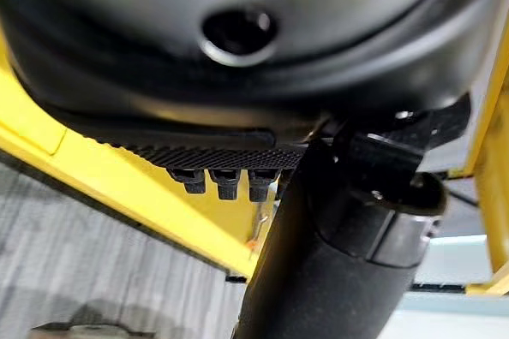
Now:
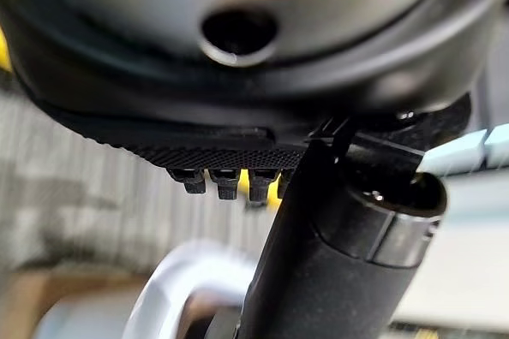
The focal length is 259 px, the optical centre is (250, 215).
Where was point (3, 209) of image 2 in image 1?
[45, 284]
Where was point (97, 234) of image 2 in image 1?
[105, 305]
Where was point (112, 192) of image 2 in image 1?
[124, 268]
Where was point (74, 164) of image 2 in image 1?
[101, 247]
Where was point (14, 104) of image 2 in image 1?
[71, 202]
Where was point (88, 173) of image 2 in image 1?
[110, 253]
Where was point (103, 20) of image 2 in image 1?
on the gripper
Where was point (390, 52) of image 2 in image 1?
on the gripper
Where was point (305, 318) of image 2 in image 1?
on the gripper
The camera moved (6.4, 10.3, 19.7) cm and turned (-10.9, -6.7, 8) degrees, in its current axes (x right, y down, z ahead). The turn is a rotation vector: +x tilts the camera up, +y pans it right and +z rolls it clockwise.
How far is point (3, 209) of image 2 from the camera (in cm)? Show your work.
In image 1: (45, 284)
Lens distortion: small
With the camera's turn undone = (45, 284) rotated by (10.9, 6.7, -8) degrees = (104, 253)
Disparity in x = 104 − 3 = 101 px
Pixels from centre = 104 − 250 = -146 px
Depth = (focal length × move right − pixels from centre × move ahead) / disparity = (259 × 6.4 − (-146) × 19.7) / 101 = (1657.6 − (-2876.2)) / 101 = 4533.8 / 101 = 44.9 cm
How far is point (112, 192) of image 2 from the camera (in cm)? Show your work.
In image 1: (124, 268)
Lens distortion: small
With the camera's turn undone = (124, 268) rotated by (10.9, 6.7, -8) degrees = (167, 231)
Disparity in x = 167 − 112 = 55 px
Pixels from centre = 167 − 250 = -83 px
Depth = (focal length × move right − pixels from centre × move ahead) / disparity = (259 × 6.4 − (-83) × 19.7) / 55 = (1657.6 − (-1635.1)) / 55 = 3292.7 / 55 = 59.9 cm
